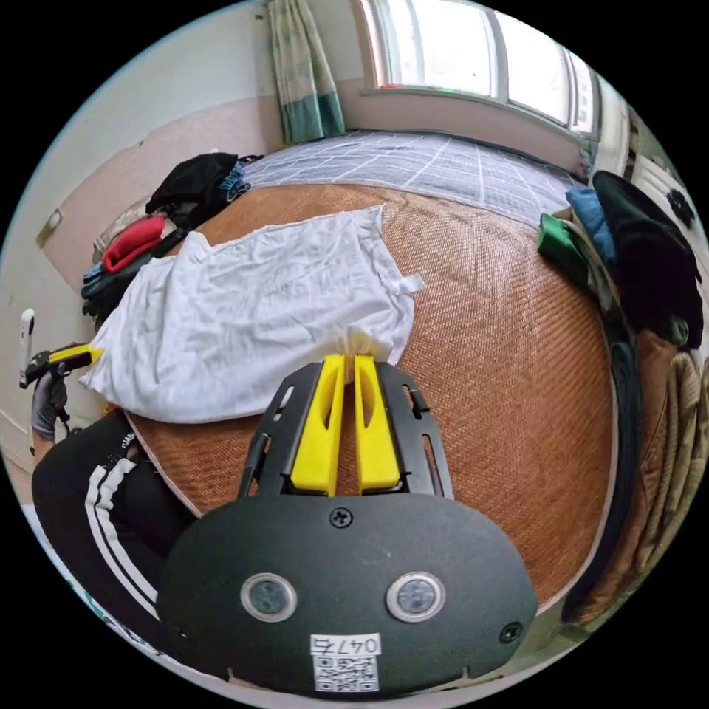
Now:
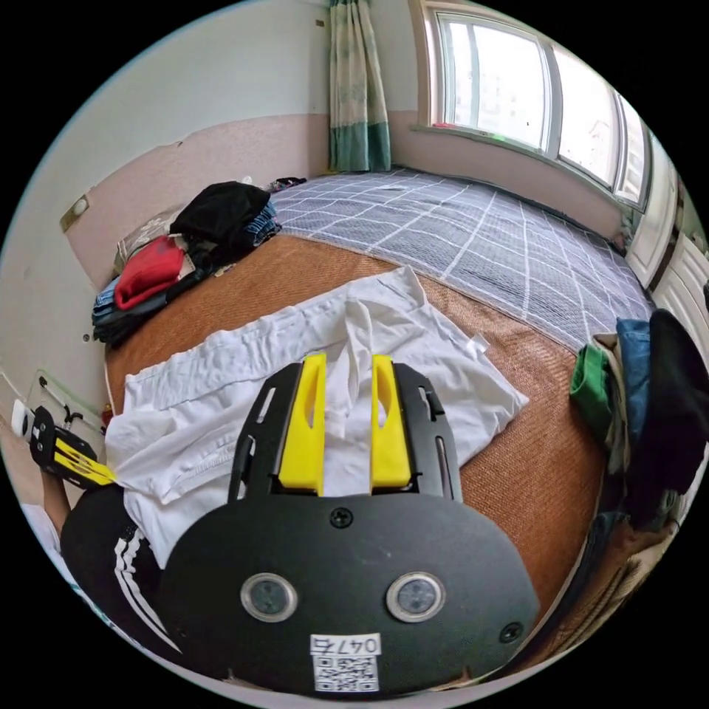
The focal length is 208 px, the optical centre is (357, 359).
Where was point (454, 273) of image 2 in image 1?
[412, 185]
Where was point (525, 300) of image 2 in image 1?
[481, 198]
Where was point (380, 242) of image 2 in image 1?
[342, 175]
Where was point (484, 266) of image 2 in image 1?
[440, 180]
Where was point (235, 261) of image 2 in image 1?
[211, 217]
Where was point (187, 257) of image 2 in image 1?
[168, 219]
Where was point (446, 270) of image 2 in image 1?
[404, 184]
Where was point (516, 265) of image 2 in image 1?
[471, 179]
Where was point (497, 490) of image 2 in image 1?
[492, 310]
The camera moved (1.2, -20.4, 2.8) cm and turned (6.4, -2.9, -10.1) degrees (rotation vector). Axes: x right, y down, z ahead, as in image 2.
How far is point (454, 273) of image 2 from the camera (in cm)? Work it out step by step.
In image 1: (412, 185)
Lens distortion: too large to triangulate
Estimated depth ≈ 52.0 cm
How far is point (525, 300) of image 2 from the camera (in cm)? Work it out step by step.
In image 1: (481, 198)
Lens distortion: too large to triangulate
Estimated depth ≈ 45.4 cm
